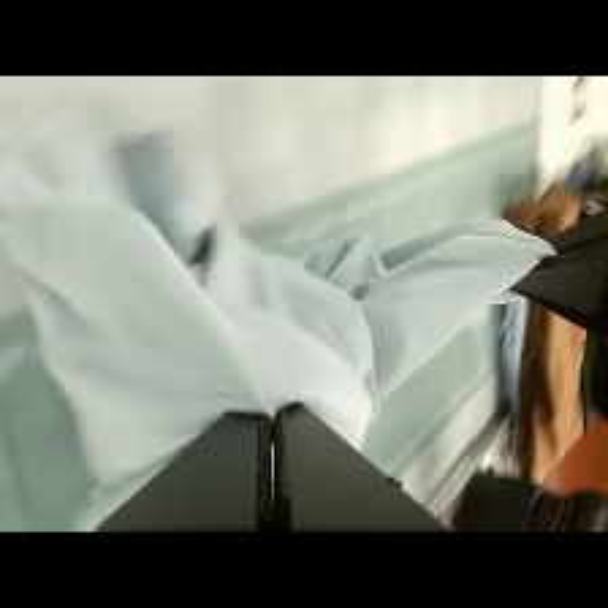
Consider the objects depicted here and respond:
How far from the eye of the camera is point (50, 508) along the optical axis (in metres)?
0.32

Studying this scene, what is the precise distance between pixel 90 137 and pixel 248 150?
0.365 feet

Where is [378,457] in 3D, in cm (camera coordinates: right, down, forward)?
(8.4, 12.5, 57.1)

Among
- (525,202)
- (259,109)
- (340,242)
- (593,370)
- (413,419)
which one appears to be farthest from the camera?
(593,370)

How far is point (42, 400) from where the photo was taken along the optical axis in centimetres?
30.6

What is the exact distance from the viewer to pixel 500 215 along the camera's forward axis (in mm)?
733

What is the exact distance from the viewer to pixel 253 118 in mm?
383

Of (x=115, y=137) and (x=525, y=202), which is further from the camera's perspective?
(x=525, y=202)

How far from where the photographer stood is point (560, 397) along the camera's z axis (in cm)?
79.7

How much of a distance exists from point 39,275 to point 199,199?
10.9 cm

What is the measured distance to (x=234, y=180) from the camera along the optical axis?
0.38 metres

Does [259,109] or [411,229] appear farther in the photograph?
[411,229]

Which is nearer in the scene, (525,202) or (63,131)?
(63,131)

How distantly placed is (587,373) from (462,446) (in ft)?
1.11

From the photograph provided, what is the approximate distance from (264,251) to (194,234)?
71mm

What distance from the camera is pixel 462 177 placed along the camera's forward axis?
25.14 inches

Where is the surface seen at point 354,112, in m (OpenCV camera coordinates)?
(0.051, -0.145, 0.466)

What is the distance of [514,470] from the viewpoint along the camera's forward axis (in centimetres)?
81.0

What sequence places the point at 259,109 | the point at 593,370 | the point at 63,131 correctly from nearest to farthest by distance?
the point at 63,131 → the point at 259,109 → the point at 593,370

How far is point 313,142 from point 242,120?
0.238 feet

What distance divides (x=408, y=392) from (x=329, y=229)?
20.8 centimetres

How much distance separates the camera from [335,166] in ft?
1.51

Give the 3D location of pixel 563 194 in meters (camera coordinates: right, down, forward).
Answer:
(0.356, -0.154, 0.829)
